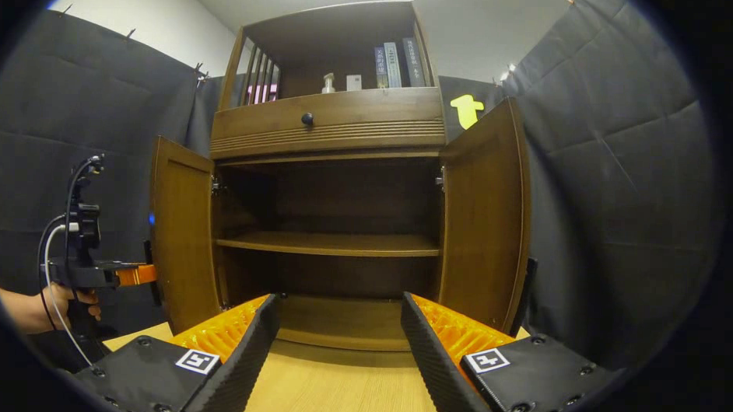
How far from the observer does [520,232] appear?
0.199m

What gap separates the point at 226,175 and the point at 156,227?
303 mm

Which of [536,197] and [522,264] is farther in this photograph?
[536,197]

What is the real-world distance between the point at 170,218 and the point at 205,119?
3.271ft

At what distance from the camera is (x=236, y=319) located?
0.346 ft

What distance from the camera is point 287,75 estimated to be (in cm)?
87.4

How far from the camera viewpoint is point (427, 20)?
1.528 metres

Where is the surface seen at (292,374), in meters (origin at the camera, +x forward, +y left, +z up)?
(0.470, 0.167, -0.482)

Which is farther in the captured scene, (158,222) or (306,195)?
(306,195)

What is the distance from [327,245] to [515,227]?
1.388 feet

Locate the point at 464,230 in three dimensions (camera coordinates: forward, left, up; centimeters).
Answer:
(36.6, -15.2, -4.4)

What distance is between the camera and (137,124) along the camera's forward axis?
28.74 inches

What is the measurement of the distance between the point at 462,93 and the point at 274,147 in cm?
125.0

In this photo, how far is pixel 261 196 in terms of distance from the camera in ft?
2.582

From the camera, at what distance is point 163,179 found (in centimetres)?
33.8

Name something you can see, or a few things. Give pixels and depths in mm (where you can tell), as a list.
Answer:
- shelf [326, 243]
- table [338, 397]
- wooden shoe cabinet [326, 121]: 498 mm

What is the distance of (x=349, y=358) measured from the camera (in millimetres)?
563

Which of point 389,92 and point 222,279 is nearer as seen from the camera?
point 389,92
